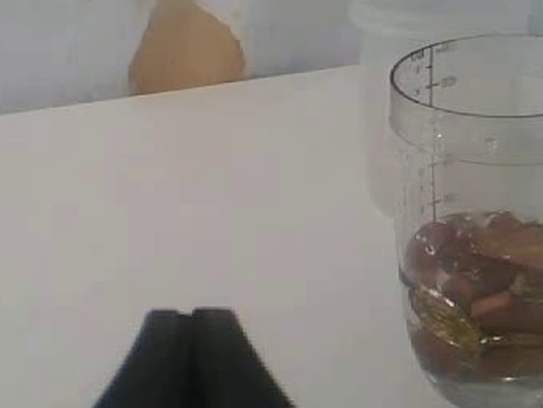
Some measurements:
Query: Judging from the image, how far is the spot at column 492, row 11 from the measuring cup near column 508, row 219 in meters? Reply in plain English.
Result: The vector from the spot at column 492, row 11 to the measuring cup near column 508, row 219 has a length of 0.154m.
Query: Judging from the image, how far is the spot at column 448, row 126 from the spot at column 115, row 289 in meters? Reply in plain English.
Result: The vector from the spot at column 448, row 126 to the spot at column 115, row 289 has a length of 0.243m.
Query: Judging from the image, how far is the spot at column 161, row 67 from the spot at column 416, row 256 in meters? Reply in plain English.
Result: The vector from the spot at column 161, row 67 to the spot at column 416, row 256 has a length of 0.437m.
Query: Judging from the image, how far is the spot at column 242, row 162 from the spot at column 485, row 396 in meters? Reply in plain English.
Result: The vector from the spot at column 242, row 162 to the spot at column 485, row 396 has a length of 0.271m.
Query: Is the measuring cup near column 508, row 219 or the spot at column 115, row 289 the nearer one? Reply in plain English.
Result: Of the measuring cup near column 508, row 219 and the spot at column 115, row 289, the one in front from the camera's view is the measuring cup near column 508, row 219.
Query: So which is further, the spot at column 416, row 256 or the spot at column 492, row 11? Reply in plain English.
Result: Of the spot at column 416, row 256 and the spot at column 492, row 11, the camera is farther from the spot at column 492, row 11.
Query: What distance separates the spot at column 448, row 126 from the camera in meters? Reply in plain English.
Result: Along the camera's viewing axis, the spot at column 448, row 126 is 0.289m out.
